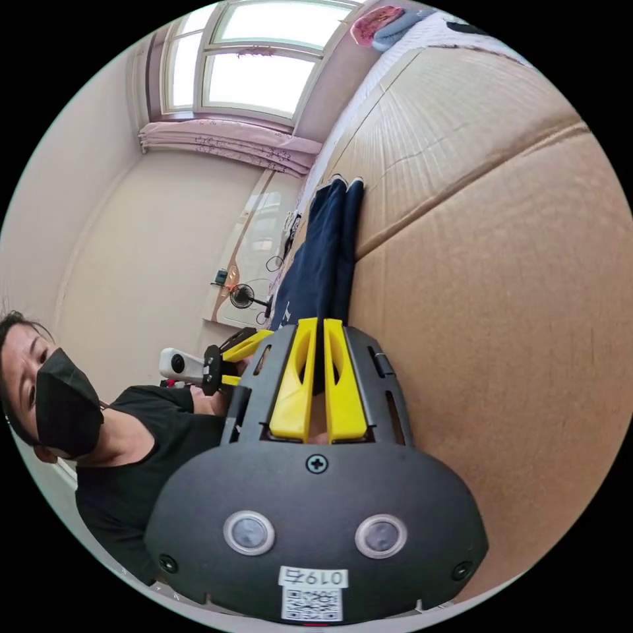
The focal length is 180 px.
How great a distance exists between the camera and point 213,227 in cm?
151.4

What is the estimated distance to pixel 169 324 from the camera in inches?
51.72

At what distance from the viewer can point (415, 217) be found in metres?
0.111

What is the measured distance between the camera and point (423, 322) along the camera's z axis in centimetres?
9.4

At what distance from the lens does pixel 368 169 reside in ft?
0.668

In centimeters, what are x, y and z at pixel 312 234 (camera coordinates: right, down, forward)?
(-0.5, -11.8, 23.3)

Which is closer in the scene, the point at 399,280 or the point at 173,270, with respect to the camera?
the point at 399,280

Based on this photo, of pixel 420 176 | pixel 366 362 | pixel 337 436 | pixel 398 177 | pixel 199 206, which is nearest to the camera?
pixel 337 436

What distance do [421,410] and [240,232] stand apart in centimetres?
189.3

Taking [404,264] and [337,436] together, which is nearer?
[337,436]

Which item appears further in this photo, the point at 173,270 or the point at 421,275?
the point at 173,270

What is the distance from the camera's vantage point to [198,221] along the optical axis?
1469 millimetres

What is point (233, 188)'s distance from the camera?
5.274ft

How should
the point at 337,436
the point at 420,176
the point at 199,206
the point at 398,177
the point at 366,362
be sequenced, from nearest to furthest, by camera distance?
the point at 337,436 < the point at 366,362 < the point at 420,176 < the point at 398,177 < the point at 199,206

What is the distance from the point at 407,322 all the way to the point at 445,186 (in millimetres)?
94

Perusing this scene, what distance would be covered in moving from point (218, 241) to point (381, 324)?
1.855 metres

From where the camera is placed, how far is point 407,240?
0.381ft

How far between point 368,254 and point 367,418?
14.9 cm

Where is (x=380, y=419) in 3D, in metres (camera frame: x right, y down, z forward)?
(0.024, 0.037, 0.062)

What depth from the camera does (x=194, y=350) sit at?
4.455 feet

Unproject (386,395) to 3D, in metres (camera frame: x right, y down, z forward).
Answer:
(0.031, 0.032, 0.074)

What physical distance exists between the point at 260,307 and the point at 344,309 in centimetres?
130.2

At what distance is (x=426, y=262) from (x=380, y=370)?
71 millimetres
